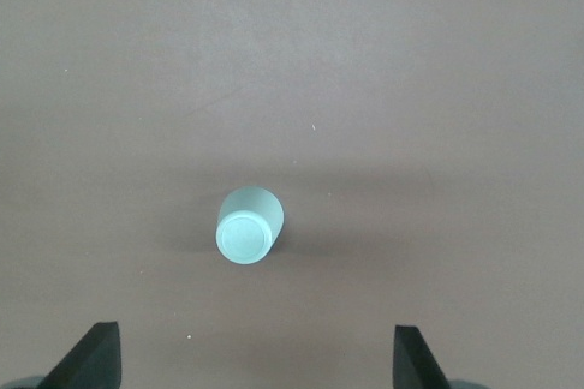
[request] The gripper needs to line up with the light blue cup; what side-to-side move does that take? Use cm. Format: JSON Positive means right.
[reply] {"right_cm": -2.8}
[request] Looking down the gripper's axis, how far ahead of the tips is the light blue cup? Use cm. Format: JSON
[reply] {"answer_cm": 30.0}
